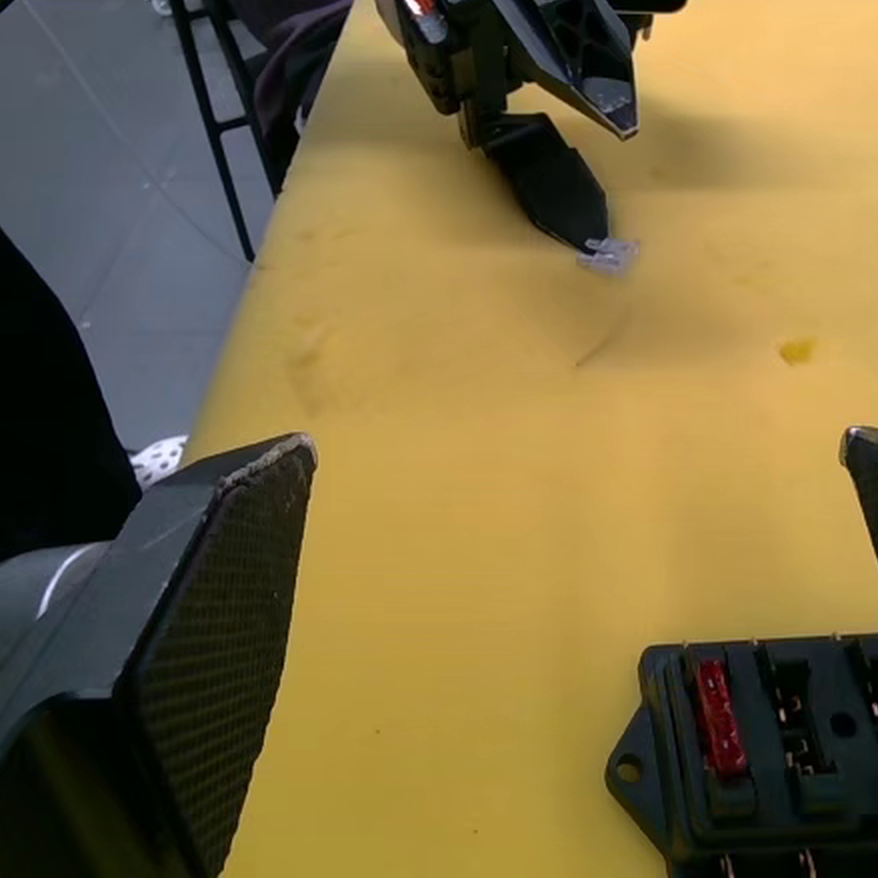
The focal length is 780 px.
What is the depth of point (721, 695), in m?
0.145
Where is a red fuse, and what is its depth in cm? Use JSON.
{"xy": [719, 729], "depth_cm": 14.1}
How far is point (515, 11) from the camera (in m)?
0.238
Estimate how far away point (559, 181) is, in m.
0.300
